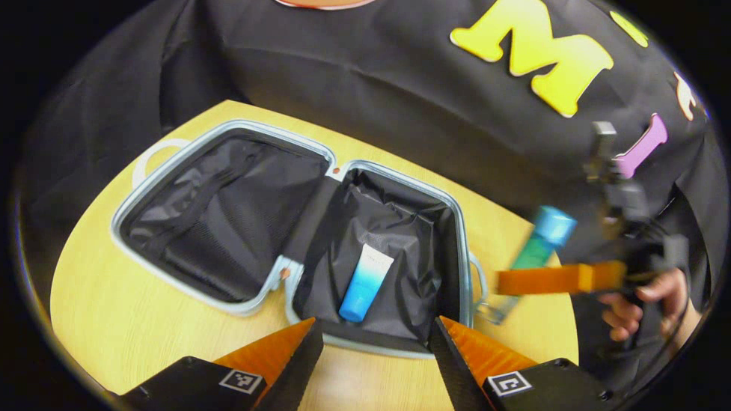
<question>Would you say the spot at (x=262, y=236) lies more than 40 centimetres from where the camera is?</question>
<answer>nope</answer>
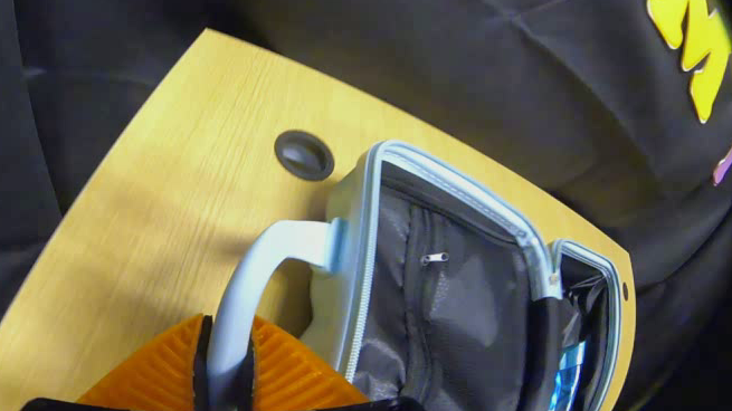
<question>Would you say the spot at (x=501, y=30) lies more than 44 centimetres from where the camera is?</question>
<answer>nope</answer>
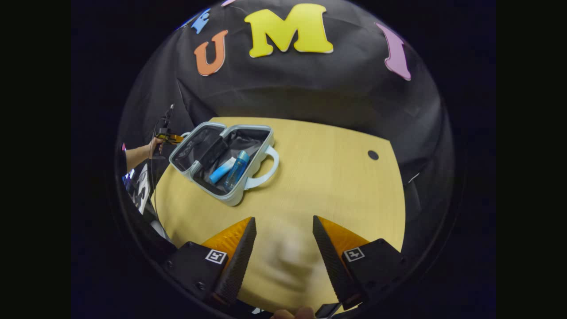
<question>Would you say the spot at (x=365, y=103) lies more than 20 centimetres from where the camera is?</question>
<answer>yep</answer>
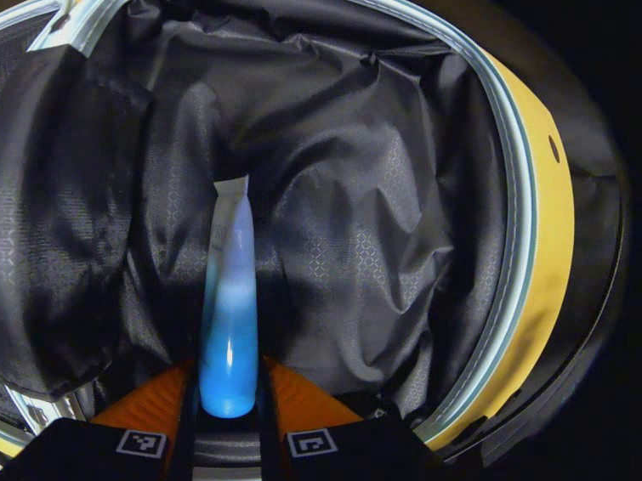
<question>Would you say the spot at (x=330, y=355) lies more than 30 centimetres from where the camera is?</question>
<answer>nope</answer>
